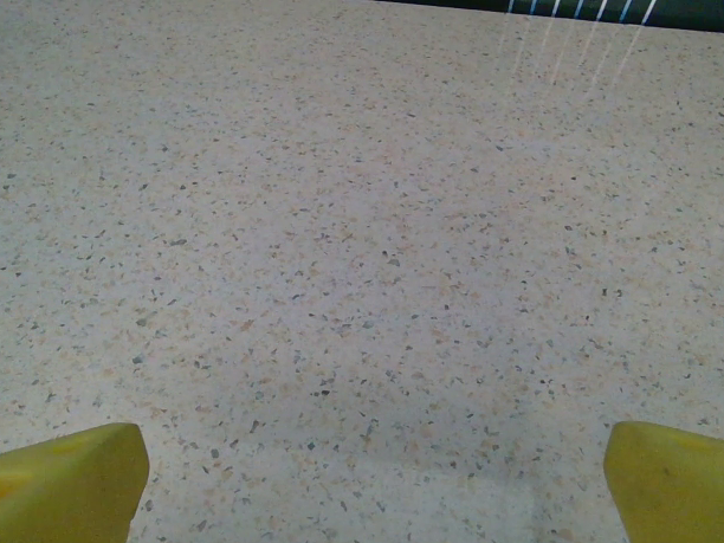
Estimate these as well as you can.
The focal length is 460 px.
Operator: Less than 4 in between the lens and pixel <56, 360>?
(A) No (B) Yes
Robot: (A)
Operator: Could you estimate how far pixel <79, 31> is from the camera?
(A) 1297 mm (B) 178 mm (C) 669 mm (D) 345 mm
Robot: (D)
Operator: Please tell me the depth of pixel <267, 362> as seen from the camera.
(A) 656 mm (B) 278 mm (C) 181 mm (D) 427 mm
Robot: (C)
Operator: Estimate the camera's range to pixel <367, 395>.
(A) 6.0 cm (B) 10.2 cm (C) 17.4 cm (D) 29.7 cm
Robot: (C)
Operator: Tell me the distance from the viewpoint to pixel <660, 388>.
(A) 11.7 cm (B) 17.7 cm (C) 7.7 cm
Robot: (B)
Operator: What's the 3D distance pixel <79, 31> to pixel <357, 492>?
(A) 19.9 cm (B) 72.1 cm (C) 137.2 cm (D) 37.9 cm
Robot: (D)
